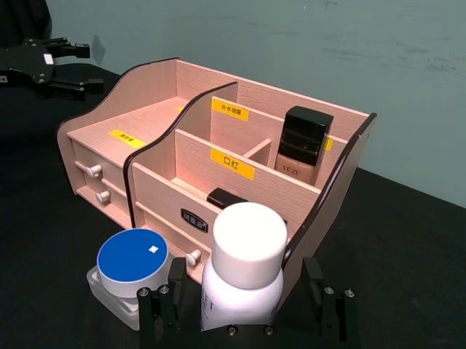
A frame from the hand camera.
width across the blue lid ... 53 millimetres.
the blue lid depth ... 223 millimetres.
